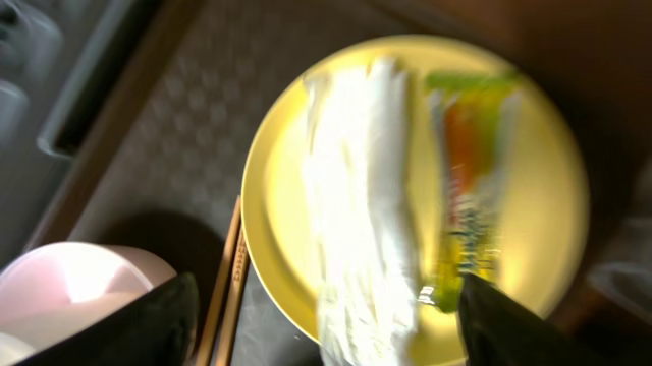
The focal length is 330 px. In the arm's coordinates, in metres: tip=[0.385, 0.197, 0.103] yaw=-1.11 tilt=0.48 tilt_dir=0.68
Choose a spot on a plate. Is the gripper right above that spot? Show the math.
Plate: pixel (542, 232)
Going straight down, the gripper lands at: (342, 248)
Gap right in the image ≈ 0.111 m
Gap up in the image ≈ 0.011 m
Image right, in the arm's axes = (cos(yaw), sin(yaw)) = (cos(-1.11), sin(-1.11)) = (0.445, -0.896)
Image up, in the arm's axes = (-sin(yaw), cos(yaw)) = (0.896, 0.445)
Move = gap right × image right + gap up × image up = 0.111 × (0.445, -0.896) + 0.011 × (0.896, 0.445) = (0.059, -0.095) m
Goal = tip + move = (0.385, 0.197) + (0.059, -0.095) = (0.444, 0.102) m
Length of the move = √(0.059² + (-0.095)²) = 0.112 m
Lined up (within 0.02 m)? 0.112 ≥ 0.02, so no
